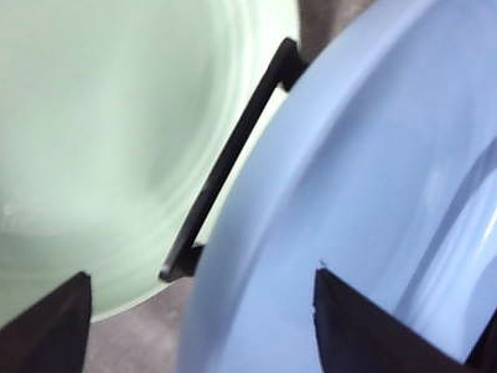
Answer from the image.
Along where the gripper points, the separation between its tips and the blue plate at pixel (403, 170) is 7.6 centimetres.
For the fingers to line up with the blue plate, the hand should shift 7.0 centimetres to the right.
